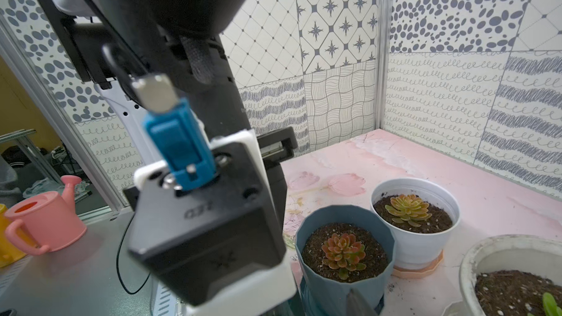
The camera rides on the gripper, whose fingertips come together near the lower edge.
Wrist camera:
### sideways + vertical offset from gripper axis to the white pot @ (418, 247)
Right by 0.179 m and down by 0.127 m

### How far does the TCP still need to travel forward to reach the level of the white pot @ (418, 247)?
0.171 m

